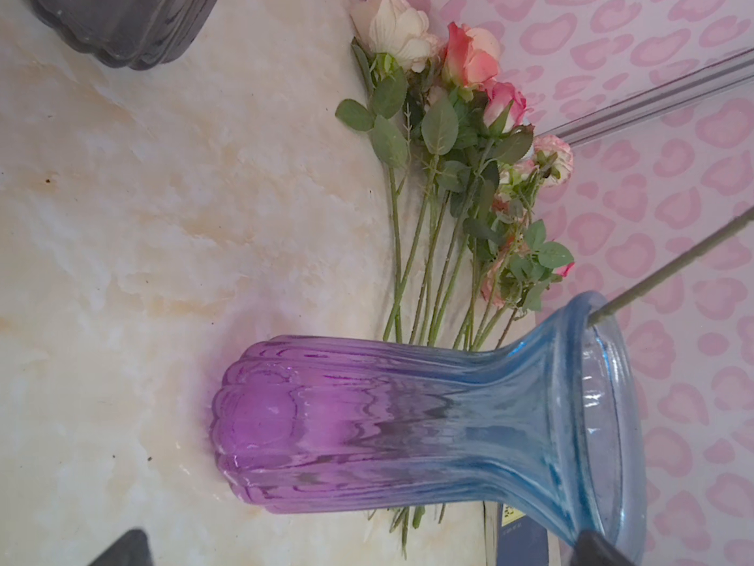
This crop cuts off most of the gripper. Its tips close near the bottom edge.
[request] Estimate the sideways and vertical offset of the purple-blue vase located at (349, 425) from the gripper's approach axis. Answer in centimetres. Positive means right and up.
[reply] (-0.1, -5.6)
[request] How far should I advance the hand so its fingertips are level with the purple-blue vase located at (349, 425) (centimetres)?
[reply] 10.4
